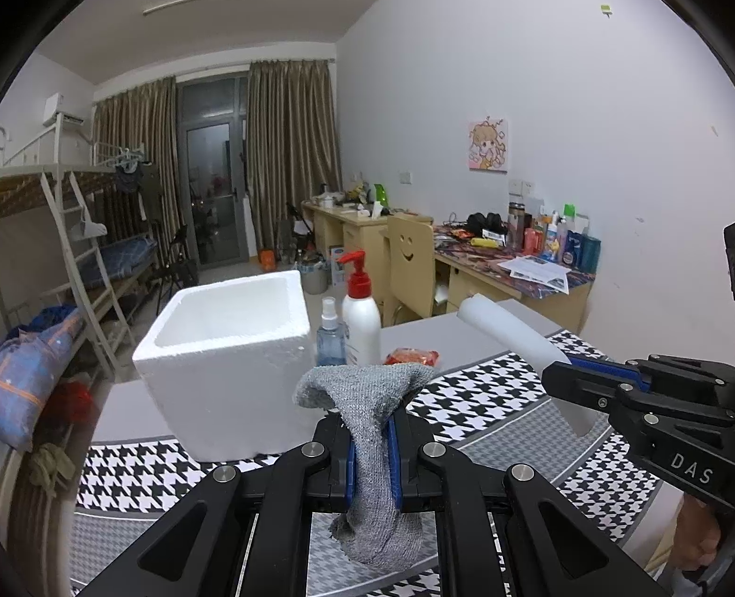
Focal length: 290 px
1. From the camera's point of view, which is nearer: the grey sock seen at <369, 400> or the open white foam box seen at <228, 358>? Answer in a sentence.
It's the grey sock.
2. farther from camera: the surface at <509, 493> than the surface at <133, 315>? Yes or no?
No.
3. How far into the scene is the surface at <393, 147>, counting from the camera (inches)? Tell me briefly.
Approximately 89.6 inches.
